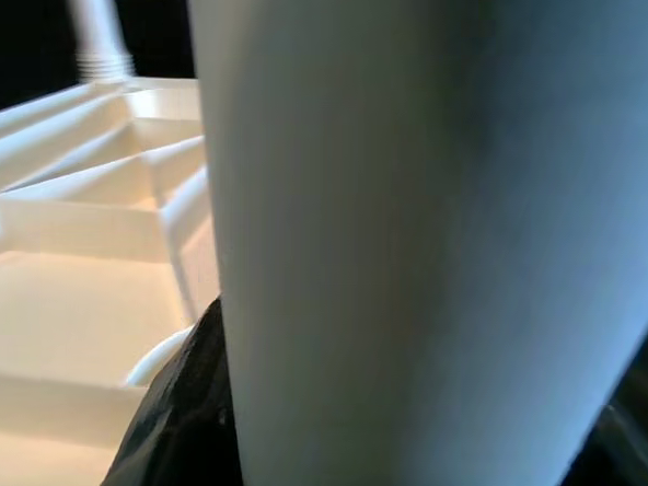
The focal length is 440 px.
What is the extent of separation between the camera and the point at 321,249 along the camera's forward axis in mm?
46

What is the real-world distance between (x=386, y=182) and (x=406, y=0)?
15 millimetres

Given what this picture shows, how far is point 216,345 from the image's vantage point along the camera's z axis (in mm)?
68

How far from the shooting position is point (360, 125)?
40 mm

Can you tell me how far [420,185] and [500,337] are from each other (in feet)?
0.066

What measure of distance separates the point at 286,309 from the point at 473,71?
3.1 cm

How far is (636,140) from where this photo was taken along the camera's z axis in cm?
4.1

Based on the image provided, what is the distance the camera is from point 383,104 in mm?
39

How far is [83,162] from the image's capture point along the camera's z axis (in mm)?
274

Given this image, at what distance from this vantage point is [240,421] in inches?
2.35

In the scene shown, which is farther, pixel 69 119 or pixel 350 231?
pixel 69 119

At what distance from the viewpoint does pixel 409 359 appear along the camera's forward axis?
0.050 meters

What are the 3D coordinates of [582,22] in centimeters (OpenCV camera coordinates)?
(2.1, -1.8, 3.6)

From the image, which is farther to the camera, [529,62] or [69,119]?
[69,119]

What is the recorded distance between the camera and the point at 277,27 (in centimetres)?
4.1

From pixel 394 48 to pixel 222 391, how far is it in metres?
0.049

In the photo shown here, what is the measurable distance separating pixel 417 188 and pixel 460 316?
15mm

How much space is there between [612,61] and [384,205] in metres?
0.023

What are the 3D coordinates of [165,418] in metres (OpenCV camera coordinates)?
(-0.021, 0.023, 0.058)

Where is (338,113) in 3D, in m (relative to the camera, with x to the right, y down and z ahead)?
(0.001, -0.012, 0.040)
